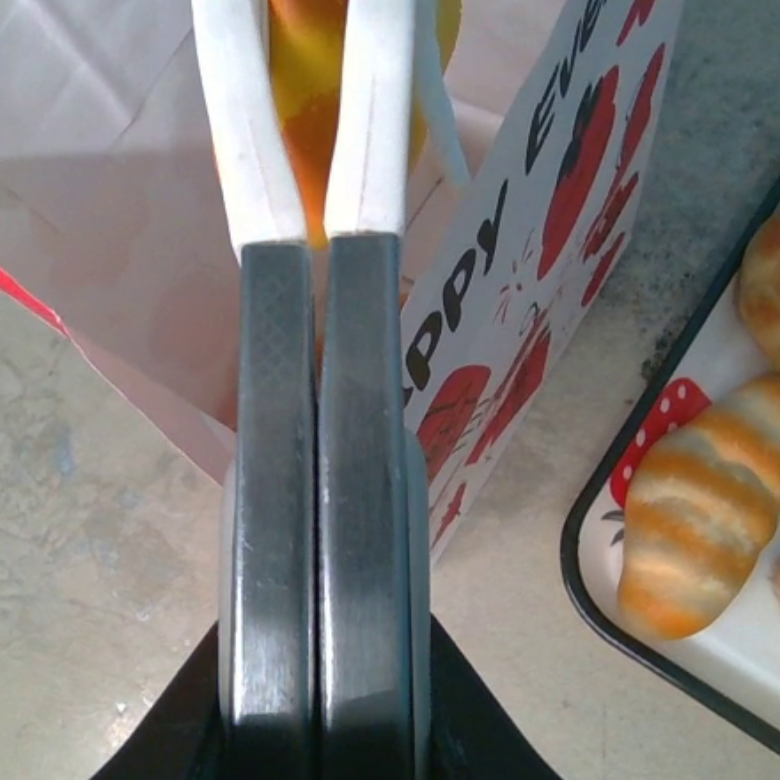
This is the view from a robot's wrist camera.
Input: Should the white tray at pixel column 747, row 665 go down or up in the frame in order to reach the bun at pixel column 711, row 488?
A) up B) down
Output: A
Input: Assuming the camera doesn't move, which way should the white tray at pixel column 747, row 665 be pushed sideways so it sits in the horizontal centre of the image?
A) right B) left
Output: B
